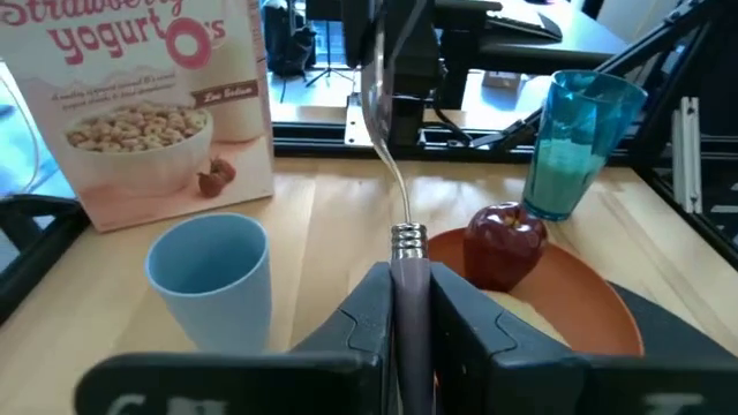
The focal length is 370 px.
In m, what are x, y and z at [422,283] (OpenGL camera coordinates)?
(0.013, -0.018, -0.094)

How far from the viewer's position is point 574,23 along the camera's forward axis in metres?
0.95

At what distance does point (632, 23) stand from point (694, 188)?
94.97 inches

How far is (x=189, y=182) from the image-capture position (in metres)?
0.41

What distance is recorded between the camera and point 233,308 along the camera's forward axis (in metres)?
0.24

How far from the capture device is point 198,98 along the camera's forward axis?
14.38 inches

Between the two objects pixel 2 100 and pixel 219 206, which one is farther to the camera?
pixel 2 100

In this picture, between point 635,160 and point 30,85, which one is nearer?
point 30,85

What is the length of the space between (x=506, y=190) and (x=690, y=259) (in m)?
0.21

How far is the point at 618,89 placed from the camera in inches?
15.46

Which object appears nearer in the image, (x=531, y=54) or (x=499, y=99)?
(x=531, y=54)

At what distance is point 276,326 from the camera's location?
0.32 m

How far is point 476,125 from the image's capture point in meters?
0.62

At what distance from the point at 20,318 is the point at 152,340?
11.8cm

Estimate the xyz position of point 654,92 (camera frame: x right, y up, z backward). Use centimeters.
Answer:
(39.5, 16.6, -51.7)

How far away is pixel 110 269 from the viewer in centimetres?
35.9

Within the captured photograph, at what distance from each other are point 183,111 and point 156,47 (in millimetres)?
61

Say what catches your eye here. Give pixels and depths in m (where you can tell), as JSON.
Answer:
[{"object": "pale blue cup", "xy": [213, 280]}, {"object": "spoon", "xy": [411, 288], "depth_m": 0.093}, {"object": "cereal box", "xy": [144, 98], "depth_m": 0.344}]
